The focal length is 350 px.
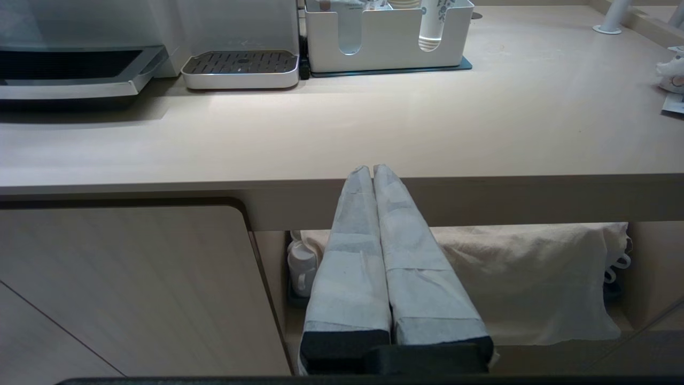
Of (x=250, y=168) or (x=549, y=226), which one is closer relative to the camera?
(x=250, y=168)

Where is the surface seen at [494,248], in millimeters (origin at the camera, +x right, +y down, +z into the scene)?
(329, 111, 748)

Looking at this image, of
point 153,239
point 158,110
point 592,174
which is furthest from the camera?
point 158,110

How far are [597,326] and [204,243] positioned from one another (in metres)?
0.860

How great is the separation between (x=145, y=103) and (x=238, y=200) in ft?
0.851

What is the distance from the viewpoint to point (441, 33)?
59.6cm

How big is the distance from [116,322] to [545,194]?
762 millimetres

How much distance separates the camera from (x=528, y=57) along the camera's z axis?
684 mm

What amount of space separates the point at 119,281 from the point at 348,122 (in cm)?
44.4

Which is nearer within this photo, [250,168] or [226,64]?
[250,168]

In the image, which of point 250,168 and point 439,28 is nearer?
point 250,168

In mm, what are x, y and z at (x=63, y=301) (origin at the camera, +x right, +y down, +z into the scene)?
(-479, 181, 599)

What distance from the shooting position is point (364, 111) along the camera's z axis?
1.748 ft

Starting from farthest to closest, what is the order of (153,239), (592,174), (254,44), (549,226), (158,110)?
1. (549,226)
2. (254,44)
3. (158,110)
4. (153,239)
5. (592,174)

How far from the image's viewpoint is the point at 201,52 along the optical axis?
618 millimetres

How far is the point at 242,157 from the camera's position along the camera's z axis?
45.1cm

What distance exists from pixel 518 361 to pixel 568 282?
0.261 meters

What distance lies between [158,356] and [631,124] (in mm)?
998

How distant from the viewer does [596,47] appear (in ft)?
2.361

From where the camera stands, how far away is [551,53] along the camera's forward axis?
697mm

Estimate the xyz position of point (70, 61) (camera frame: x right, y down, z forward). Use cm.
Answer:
(-41.6, -20.8, 53.4)

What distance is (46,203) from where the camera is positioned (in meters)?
0.447

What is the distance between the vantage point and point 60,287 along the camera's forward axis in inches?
22.55
